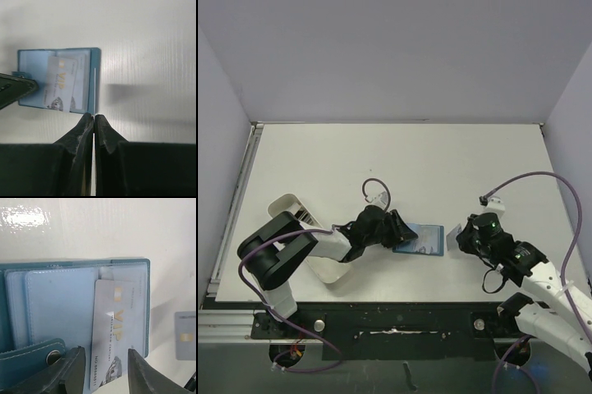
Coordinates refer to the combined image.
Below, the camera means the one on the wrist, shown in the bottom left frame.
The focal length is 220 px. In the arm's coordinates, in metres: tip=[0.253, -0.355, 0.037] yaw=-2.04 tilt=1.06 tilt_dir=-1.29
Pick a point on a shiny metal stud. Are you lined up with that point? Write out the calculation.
Shiny metal stud: pixel (51, 356)
Going straight down, the gripper lands at: (84, 345)
Gap right in the image ≈ -0.032 m
Gap up in the image ≈ 0.003 m
Image right, in the arm's axes = (cos(yaw), sin(yaw)) = (cos(-2.04), sin(-2.04)) = (-0.452, -0.892)
Image up, in the arm's axes = (-sin(yaw), cos(yaw)) = (0.892, -0.452)
Move = gap right × image right + gap up × image up = -0.032 × (-0.452, -0.892) + 0.003 × (0.892, -0.452) = (0.017, 0.027) m
Target = tip + move = (0.253, -0.355) + (0.017, 0.027) = (0.270, -0.328) m
Length of the move = √(0.017² + 0.027²) = 0.032 m
Lined up (within 0.02 m)? 0.032 ≥ 0.02, so no
